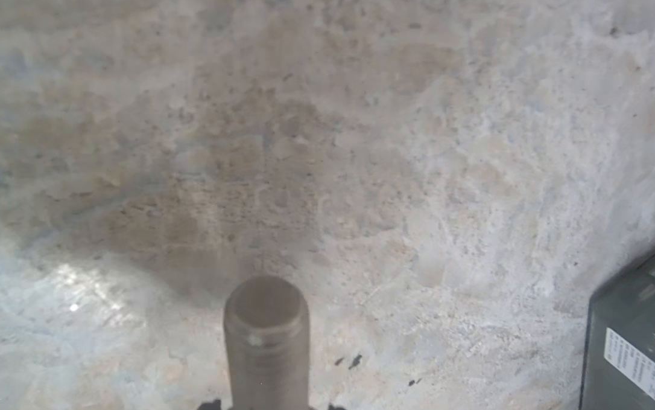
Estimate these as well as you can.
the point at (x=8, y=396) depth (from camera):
9.1cm
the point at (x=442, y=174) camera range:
13.1cm
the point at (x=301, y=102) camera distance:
9.3cm
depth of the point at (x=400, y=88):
10.6cm
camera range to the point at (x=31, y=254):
7.7cm
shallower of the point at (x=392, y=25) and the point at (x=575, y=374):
the point at (x=392, y=25)
